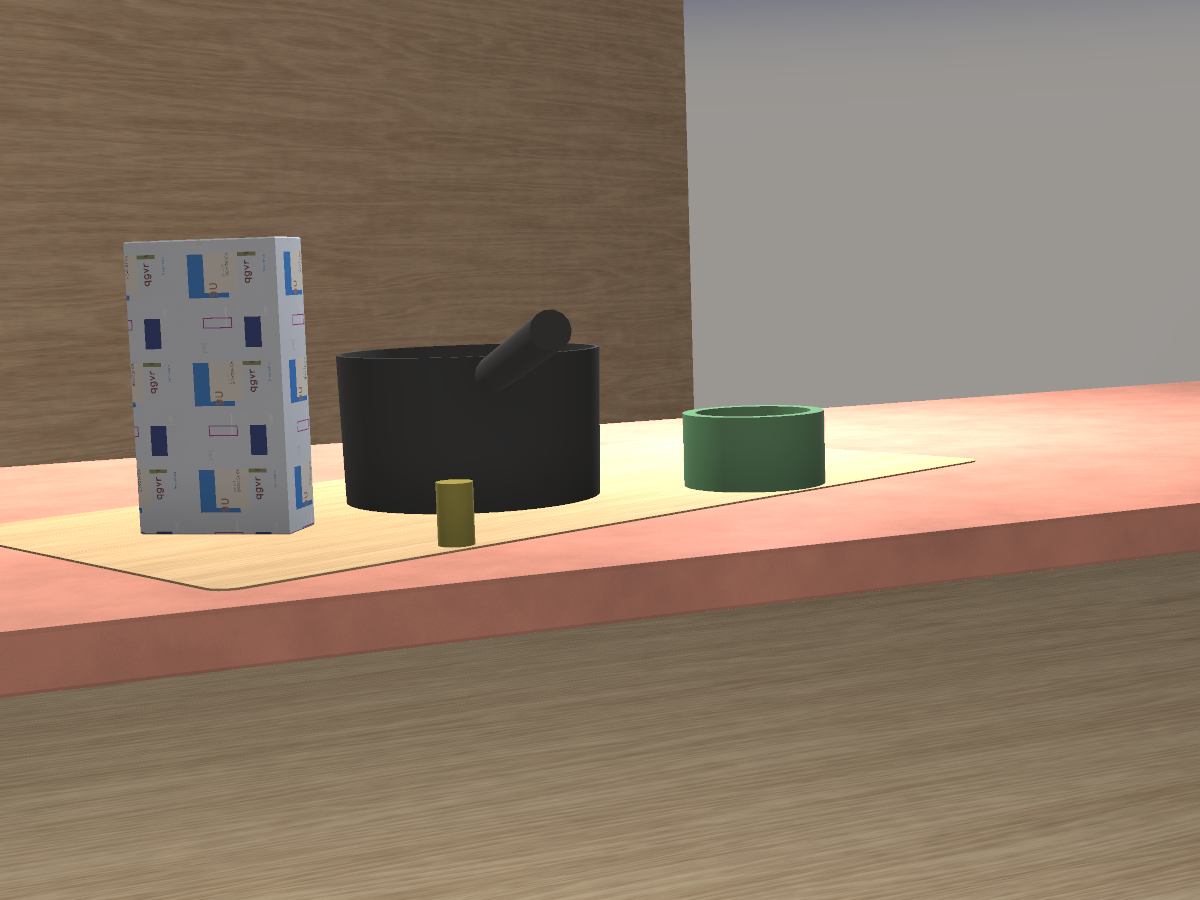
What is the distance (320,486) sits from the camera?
4.038 feet

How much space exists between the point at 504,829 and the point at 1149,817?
3.353 feet

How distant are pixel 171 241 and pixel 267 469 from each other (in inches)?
5.52

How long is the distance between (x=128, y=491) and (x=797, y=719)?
2371 millimetres

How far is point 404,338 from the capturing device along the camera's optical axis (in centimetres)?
534.7

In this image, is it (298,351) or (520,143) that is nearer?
(298,351)

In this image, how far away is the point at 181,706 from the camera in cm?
371.5

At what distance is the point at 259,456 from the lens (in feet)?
3.302

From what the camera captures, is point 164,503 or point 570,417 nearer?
point 164,503

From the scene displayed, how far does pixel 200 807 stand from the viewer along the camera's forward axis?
300.5 centimetres

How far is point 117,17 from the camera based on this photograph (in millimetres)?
4504

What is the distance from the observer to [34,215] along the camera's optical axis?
4.341 meters

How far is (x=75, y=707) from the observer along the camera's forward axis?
3.736 meters

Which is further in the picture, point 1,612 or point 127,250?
point 127,250

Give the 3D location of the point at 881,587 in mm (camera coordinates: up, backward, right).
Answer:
(-73, -941, 150)

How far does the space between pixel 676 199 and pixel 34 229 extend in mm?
2663

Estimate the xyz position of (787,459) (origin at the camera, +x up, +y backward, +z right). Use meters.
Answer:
(-0.006, -1.127, 0.119)
